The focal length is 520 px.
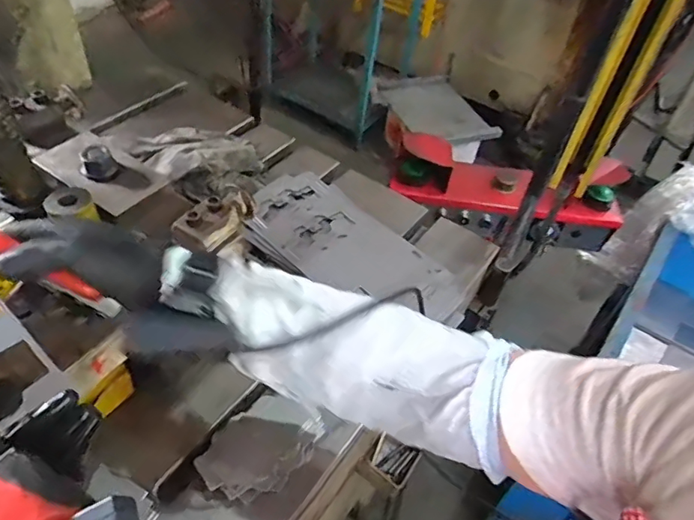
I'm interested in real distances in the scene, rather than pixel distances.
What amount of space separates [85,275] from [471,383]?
26.9 cm

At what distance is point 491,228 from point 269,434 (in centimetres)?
94.9

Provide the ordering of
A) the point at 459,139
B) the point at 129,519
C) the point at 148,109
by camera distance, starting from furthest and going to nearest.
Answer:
1. the point at 459,139
2. the point at 148,109
3. the point at 129,519

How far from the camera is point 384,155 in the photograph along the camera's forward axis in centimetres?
286.7

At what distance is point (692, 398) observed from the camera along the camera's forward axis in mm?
247

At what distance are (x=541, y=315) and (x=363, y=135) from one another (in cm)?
154.9

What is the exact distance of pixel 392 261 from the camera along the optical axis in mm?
699

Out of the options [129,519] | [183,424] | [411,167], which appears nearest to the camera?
[129,519]

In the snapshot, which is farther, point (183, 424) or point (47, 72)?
point (47, 72)

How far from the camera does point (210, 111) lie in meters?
1.070

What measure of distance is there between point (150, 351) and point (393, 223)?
60.8 centimetres

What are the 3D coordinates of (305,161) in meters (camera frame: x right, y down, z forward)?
(-0.079, -0.187, 0.994)

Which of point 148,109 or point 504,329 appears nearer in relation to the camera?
point 148,109

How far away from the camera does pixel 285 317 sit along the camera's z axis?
14.52 inches

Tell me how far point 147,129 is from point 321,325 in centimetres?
81.3

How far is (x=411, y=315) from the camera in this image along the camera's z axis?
1.292 feet

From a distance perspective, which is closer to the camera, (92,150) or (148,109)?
(92,150)

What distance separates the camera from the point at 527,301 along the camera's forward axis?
166.4 centimetres

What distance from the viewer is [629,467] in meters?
0.253

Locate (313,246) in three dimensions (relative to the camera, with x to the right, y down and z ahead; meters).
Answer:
(-0.044, -0.017, 0.693)

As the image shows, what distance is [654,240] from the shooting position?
146.1cm

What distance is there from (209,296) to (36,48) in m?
0.749

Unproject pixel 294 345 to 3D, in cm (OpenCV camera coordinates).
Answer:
(-3.7, 5.9, 36.3)
